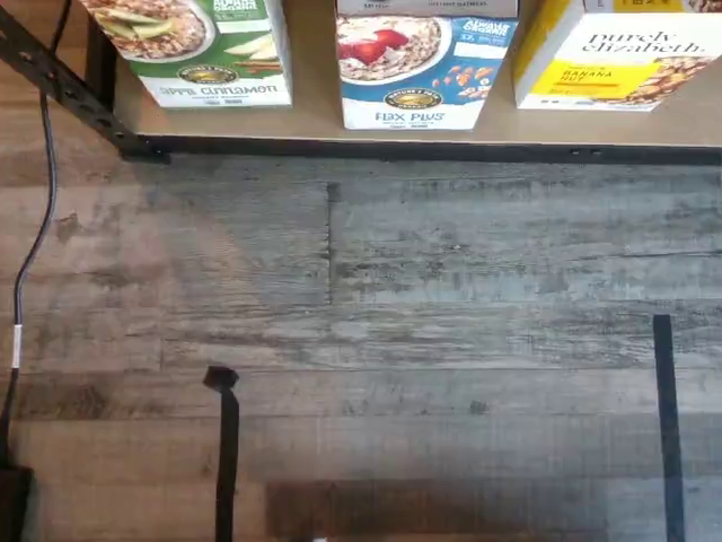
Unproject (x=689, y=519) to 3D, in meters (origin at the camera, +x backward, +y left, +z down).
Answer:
(-0.707, -0.330, 0.244)

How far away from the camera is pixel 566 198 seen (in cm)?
73.1

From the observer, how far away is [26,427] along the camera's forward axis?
2.350ft

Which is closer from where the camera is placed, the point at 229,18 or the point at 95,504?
the point at 229,18

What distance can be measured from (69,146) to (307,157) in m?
0.26

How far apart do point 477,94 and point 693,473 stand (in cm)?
45.4

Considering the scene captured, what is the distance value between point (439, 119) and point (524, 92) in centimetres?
8.4

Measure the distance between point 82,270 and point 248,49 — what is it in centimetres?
33.4

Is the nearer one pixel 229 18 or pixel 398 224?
pixel 229 18

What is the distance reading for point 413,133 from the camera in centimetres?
65.2

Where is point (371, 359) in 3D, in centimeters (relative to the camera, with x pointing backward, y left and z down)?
(-71.8, -0.1, 8.1)

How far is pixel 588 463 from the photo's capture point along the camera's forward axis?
0.71 metres

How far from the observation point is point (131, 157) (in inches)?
28.50

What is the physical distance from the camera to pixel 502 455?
0.71 meters

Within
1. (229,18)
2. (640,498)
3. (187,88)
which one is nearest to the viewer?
(229,18)

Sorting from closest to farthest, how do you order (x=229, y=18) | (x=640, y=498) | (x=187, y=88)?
(x=229, y=18) < (x=187, y=88) < (x=640, y=498)

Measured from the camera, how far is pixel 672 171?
73.5 cm

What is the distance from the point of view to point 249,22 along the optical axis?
49.1cm

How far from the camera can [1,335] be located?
2.372 feet

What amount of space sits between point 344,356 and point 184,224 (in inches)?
8.74

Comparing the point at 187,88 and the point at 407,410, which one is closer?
the point at 187,88

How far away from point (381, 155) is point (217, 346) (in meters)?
0.27

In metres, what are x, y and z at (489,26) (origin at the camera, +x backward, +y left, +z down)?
(-0.466, -0.081, -0.174)
